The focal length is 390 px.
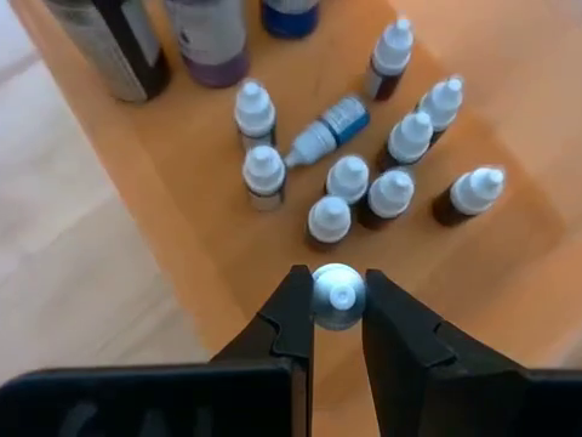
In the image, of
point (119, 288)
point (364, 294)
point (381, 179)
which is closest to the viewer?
point (364, 294)

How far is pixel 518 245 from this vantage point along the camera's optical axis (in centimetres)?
19.6

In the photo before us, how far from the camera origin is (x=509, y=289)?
190 mm

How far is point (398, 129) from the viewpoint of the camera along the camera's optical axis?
0.550 feet

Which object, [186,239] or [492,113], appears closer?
[186,239]

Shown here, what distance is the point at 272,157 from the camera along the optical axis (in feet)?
0.52

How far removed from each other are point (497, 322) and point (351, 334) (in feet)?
0.24

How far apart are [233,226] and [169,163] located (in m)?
0.05

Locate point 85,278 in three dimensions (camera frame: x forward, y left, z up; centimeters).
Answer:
(18.8, 9.6, -2.8)

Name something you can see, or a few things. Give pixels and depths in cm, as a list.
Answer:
- orange tray (552, 134): 21.4 cm

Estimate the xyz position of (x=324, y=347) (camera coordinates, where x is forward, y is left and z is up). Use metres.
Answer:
(0.180, -0.016, -0.060)

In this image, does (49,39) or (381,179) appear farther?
(49,39)

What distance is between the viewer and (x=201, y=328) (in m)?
0.18

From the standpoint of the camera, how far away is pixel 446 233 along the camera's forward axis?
196mm

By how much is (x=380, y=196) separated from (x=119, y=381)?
0.472ft

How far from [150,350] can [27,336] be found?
0.183 ft

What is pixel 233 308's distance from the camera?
18.5 cm

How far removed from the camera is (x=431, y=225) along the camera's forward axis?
19.7cm
